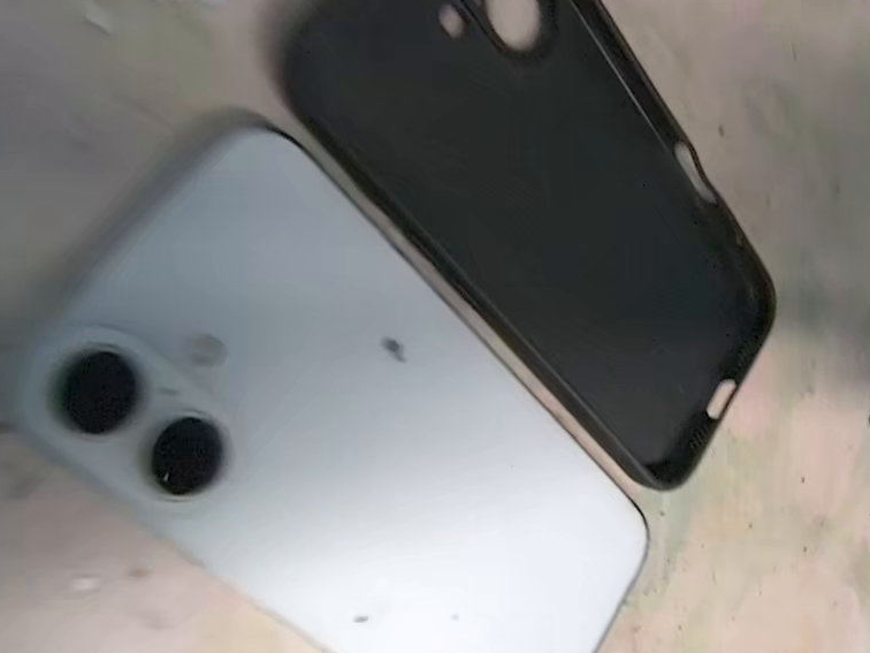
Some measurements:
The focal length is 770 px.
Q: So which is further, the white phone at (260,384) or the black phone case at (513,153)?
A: the black phone case
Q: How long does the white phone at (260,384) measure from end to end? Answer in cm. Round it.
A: about 15 cm
